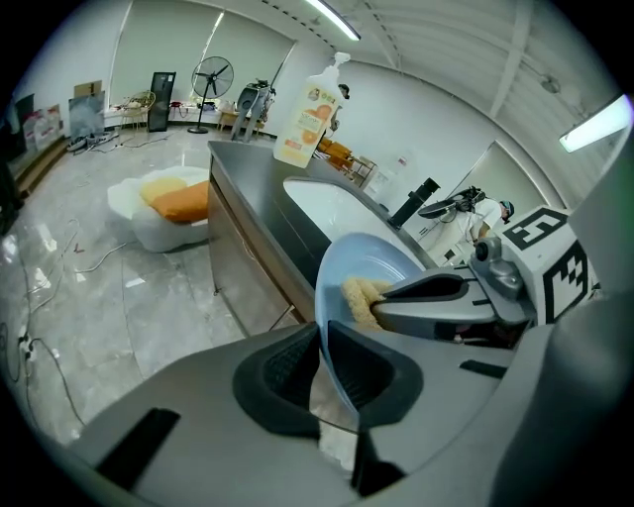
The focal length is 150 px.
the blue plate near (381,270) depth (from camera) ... 184 mm
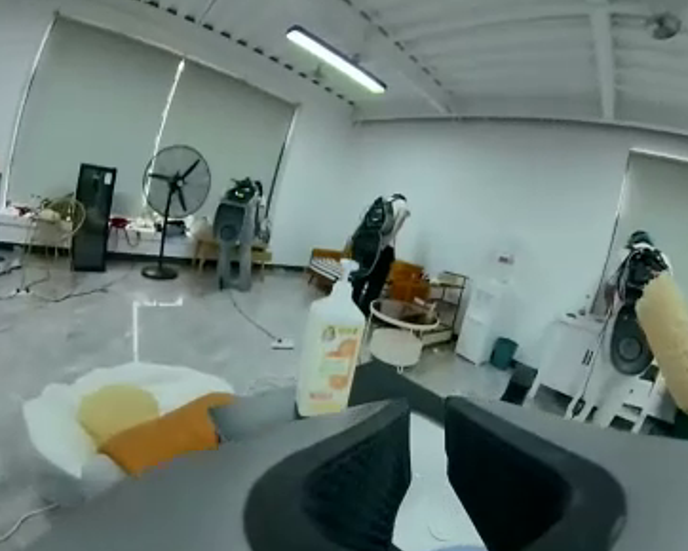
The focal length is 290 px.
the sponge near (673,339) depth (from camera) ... 96 mm
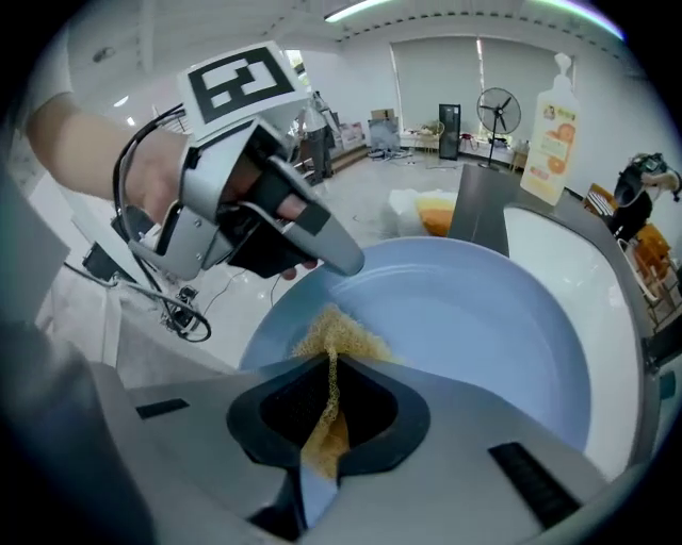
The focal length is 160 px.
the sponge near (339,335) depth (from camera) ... 116 mm
